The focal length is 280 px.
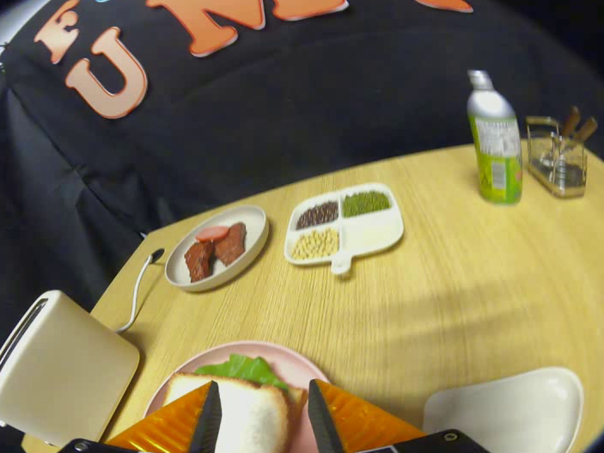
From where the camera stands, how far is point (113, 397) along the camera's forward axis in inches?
9.14

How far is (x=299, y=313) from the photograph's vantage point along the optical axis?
0.979ft

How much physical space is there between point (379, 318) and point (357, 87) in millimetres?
509

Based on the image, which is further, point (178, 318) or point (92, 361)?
point (178, 318)

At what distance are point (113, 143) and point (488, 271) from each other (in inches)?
41.13

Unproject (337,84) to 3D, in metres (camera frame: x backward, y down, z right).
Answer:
(-0.521, -0.344, 0.084)

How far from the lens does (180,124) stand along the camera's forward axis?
0.677 metres

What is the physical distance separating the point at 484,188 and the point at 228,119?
0.578m

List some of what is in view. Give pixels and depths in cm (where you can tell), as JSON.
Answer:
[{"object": "clear rack", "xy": [556, 165]}, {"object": "light wooden table", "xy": [478, 294], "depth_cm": 22.8}, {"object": "white power cord", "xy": [137, 290]}, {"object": "white divided tray", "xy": [382, 233], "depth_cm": 34.2}]

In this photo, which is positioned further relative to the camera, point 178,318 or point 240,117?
point 240,117

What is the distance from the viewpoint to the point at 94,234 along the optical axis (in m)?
0.878

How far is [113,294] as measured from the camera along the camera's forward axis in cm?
53.0

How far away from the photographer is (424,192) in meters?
0.399

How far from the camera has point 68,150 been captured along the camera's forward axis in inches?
30.73

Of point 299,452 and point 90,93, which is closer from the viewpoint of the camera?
point 299,452

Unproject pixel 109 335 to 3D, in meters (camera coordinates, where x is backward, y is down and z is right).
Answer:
(-0.274, 0.153, -0.246)

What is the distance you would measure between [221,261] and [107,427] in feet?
1.129

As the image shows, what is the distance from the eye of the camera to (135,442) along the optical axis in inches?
2.25
